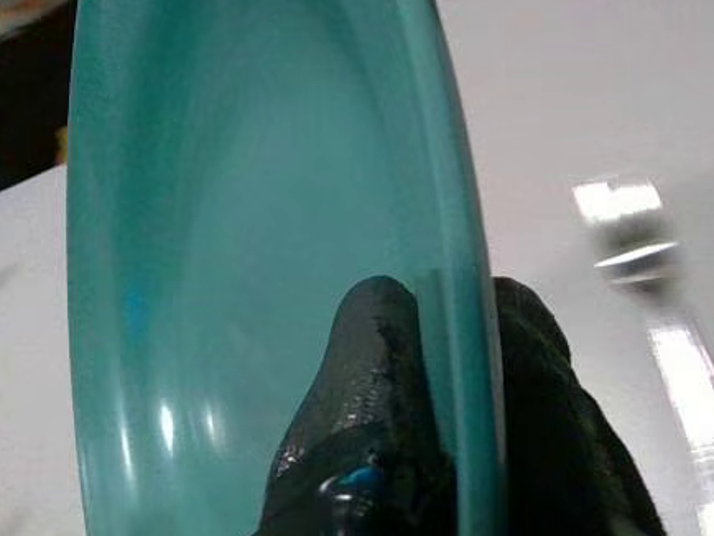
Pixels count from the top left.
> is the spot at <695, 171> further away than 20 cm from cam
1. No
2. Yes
2. Yes
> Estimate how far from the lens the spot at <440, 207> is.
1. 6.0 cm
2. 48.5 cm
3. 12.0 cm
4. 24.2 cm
1. 6.0 cm
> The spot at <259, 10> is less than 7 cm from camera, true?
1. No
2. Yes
1. No
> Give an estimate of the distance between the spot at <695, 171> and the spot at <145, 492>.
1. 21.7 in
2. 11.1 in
2. 11.1 in
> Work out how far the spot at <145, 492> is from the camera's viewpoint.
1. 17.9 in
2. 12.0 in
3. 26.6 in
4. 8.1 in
4. 8.1 in
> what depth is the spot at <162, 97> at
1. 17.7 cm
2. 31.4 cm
1. 17.7 cm
